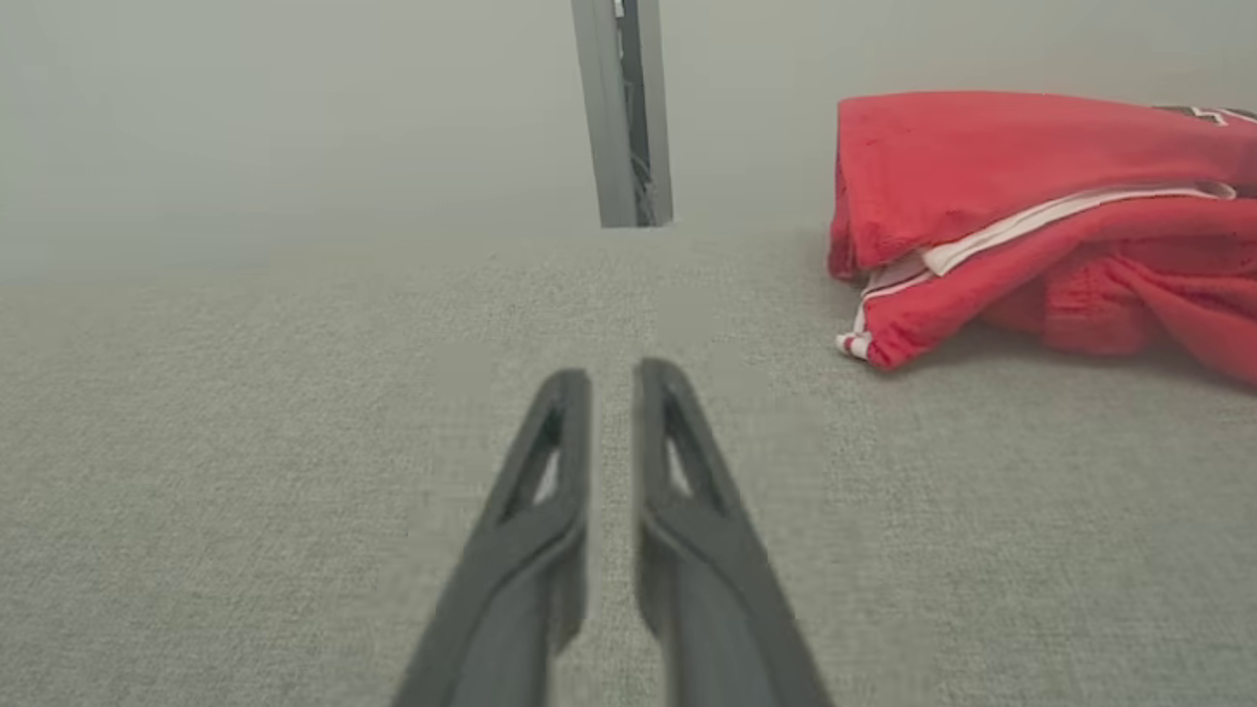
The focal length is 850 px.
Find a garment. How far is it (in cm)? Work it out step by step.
Pixel: (1105, 229)
Opposite edges: (1152, 347), (1170, 107)
Size in the image = √((1170 - 1152)² + (347 - 107)²) = 241 px
Actual size ≈ 9.1 cm
Depth = focal length × actual size / size in the image = 850 × 9.1 / 241 = 32.1 cm
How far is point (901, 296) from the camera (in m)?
0.326
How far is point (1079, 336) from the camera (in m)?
0.308
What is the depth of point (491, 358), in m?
0.371
